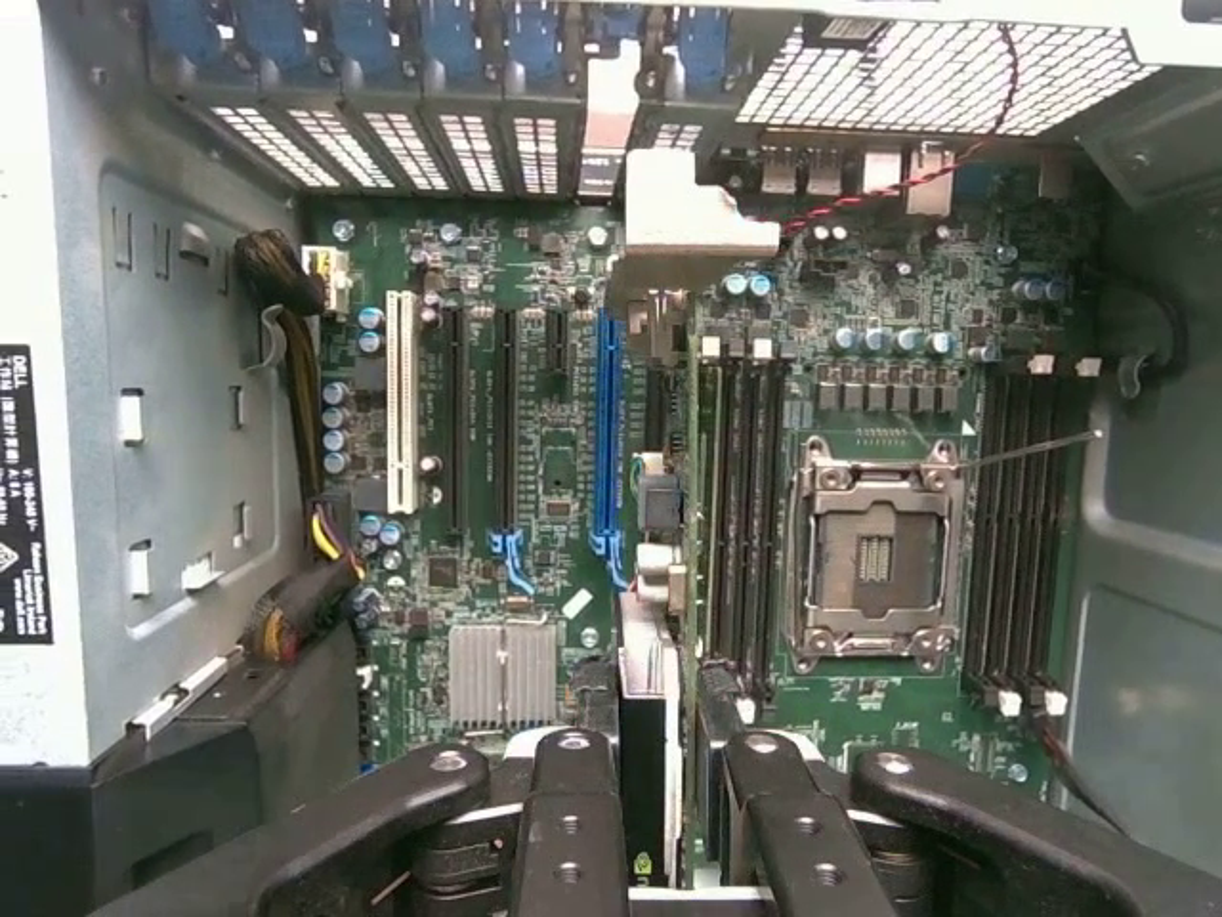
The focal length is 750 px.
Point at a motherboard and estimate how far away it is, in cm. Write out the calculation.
Pixel: (774, 482)
Edge pixels: (329, 480), (1075, 480)
Size in pixels = 1075 - 329 = 746 px
Real size ≈ 31.7 cm
Distance from the camera = focal length · real size / size in pixels = 750 · 31.7 / 746 = 31.9 cm
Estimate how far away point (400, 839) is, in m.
0.089
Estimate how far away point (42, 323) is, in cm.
15.4
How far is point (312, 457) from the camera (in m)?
0.297
